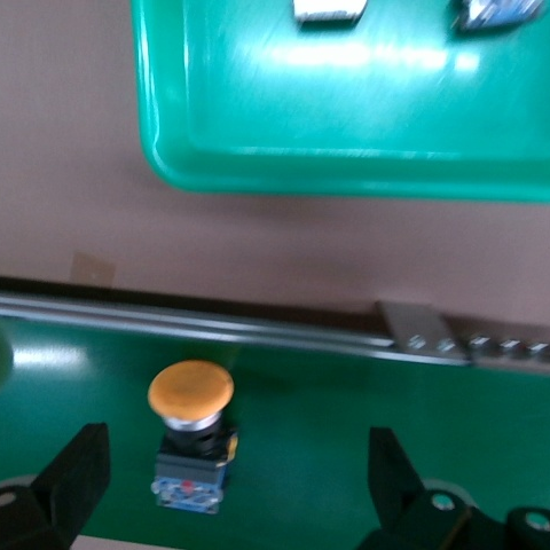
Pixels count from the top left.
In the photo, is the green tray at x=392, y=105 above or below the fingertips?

Above

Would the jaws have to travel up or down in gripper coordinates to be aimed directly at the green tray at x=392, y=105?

Up

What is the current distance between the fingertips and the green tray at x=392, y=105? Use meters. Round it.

About 0.19 m

